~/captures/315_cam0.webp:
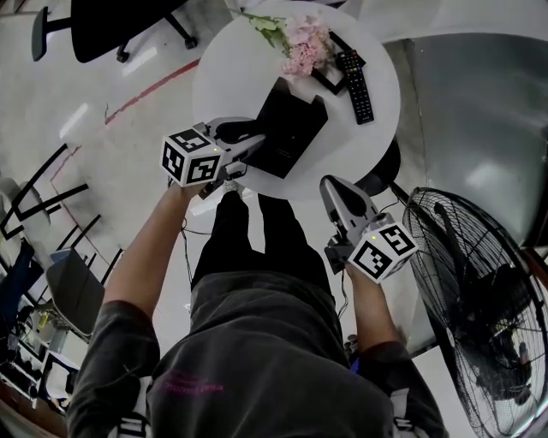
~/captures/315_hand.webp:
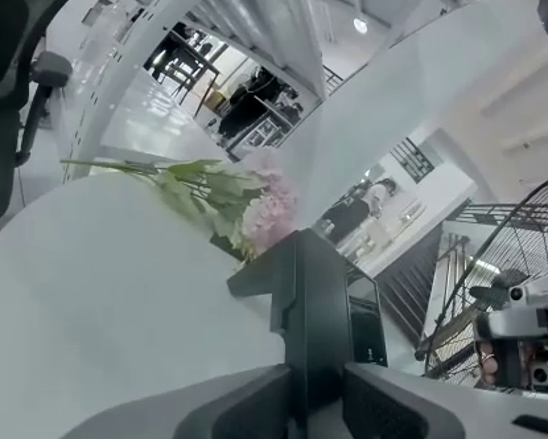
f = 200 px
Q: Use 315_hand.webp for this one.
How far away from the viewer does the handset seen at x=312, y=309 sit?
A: 10.4 centimeters
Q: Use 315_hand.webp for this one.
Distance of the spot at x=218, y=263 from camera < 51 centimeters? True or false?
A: true
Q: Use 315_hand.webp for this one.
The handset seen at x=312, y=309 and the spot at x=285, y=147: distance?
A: 56.0 centimeters
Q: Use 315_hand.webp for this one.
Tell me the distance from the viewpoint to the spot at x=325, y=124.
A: 55.7 centimeters
